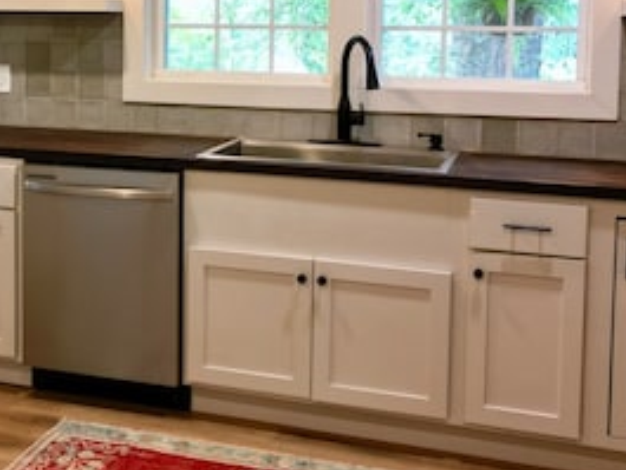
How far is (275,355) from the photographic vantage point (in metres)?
3.38

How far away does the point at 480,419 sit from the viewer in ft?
10.8

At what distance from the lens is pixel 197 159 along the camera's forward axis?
3313 millimetres

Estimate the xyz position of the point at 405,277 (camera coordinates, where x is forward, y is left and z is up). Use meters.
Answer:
(3.23, -0.27, -0.12)

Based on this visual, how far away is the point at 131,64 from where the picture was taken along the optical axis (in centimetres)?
383

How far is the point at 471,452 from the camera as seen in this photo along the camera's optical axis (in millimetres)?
3388

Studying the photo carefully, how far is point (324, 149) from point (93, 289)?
97cm

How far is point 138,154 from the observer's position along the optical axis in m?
3.35

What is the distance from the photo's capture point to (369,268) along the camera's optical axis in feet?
10.7

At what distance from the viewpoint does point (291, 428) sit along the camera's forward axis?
3469mm

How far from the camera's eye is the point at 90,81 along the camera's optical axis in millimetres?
3892

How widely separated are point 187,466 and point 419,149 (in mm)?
1361

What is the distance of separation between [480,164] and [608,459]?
0.95 meters

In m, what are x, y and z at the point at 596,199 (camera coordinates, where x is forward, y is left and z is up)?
(3.08, -0.80, 0.11)

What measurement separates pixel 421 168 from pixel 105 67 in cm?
133

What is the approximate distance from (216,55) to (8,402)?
1529 millimetres

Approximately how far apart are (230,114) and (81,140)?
578 millimetres

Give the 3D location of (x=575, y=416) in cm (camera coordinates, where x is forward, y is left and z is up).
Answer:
(322, -75, -52)

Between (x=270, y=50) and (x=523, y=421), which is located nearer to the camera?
(x=523, y=421)
